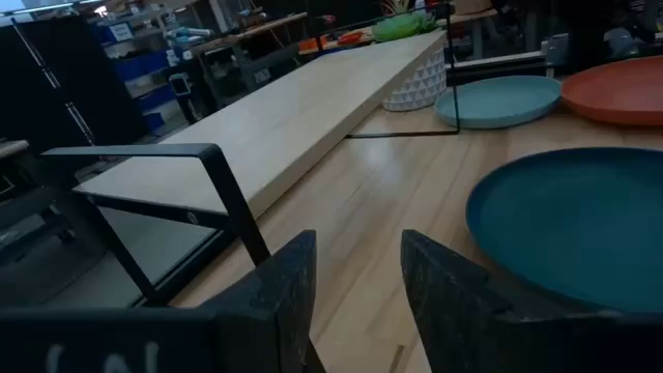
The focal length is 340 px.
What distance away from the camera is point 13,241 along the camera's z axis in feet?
7.242

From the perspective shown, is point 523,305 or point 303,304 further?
point 303,304

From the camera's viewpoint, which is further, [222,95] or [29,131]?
[222,95]

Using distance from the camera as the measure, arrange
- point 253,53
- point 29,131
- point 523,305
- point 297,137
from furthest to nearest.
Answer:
point 253,53, point 29,131, point 297,137, point 523,305

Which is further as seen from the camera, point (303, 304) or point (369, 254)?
point (369, 254)

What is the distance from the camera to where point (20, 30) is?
2.721 meters

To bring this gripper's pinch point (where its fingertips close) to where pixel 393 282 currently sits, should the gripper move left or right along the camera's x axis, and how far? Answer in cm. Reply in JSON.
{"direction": "right", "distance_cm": 4.2}

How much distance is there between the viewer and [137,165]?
276 mm

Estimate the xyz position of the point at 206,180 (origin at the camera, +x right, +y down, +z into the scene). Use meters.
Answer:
(-0.078, -0.006, 0.204)

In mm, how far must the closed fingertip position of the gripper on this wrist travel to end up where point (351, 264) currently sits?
226

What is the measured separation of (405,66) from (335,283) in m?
0.220

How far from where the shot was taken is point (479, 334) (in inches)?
2.45

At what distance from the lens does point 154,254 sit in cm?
40.2

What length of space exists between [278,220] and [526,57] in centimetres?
62.4

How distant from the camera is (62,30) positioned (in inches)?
116.25

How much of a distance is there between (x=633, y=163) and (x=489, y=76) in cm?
41.8

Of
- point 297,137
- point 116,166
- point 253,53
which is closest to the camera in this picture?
point 297,137

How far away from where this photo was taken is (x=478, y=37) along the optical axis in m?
2.869

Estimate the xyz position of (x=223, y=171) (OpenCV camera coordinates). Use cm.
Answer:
(-5.0, -0.8, 15.1)

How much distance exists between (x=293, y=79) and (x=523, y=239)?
1.019 ft

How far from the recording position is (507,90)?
0.583m

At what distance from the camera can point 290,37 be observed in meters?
4.196

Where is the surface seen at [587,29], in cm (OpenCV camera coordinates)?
(42.4, -26.7, 55.3)

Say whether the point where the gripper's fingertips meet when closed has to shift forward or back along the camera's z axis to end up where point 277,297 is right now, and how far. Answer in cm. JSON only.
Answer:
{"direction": "back", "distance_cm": 4.6}

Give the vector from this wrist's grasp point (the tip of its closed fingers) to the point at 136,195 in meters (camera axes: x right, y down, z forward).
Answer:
(-0.140, -0.015, 0.110)

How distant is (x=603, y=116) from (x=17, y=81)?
3.672 metres

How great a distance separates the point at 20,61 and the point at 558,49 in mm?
3655
